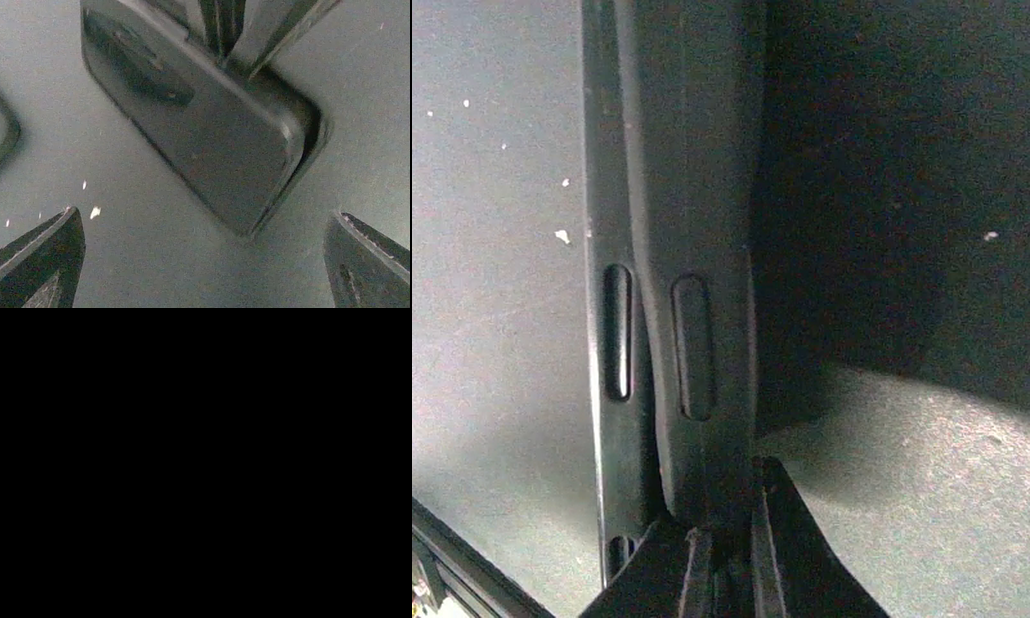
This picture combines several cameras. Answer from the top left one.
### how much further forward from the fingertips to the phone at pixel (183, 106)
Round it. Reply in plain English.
The phone at pixel (183, 106) lies ahead of the gripper tips, along the gripper axis, by 0.06 metres.

